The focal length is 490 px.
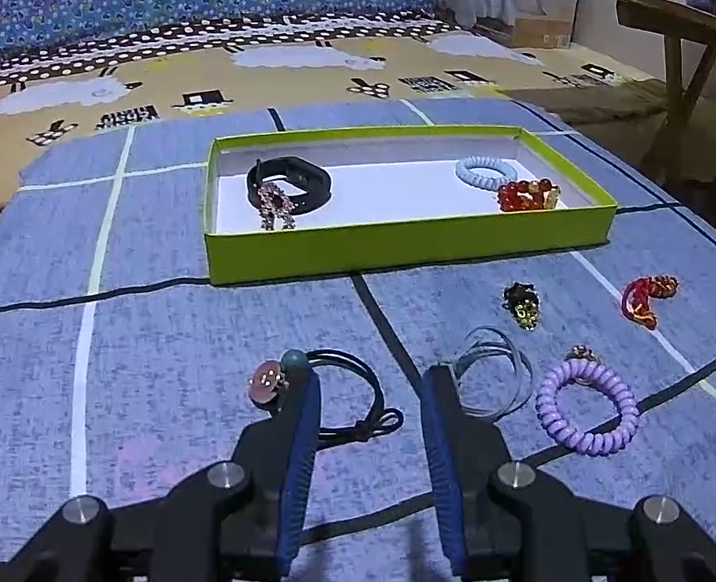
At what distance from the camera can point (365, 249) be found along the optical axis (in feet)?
0.91

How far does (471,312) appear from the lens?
26.5 centimetres

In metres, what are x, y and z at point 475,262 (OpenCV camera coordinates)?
(0.074, -0.017, 0.301)

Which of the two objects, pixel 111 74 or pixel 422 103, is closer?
pixel 422 103

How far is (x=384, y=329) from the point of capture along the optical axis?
25.1 cm

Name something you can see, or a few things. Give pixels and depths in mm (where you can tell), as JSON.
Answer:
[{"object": "blue coil", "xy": [486, 171], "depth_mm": 405}, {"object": "green tray", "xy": [407, 250], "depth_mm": 286}, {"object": "blue checked blanket", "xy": [154, 345], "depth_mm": 232}, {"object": "red tassel", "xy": [640, 297], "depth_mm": 270}, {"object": "purple coil", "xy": [587, 408], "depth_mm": 212}, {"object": "black cord bracelet", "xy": [344, 393]}]

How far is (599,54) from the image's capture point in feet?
4.26

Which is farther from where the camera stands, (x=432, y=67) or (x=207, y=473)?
(x=432, y=67)

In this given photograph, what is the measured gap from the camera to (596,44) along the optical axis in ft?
4.28

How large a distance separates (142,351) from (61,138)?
22.26 inches

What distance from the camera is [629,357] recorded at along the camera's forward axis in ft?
0.78

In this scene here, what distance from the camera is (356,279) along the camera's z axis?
28.3cm

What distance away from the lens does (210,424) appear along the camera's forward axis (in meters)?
0.20

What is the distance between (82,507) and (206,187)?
0.26 metres

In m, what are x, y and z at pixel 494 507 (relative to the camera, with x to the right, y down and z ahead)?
(0.023, 0.037, 0.075)

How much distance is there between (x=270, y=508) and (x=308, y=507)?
10.7 centimetres

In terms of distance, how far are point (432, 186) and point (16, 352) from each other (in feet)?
1.04
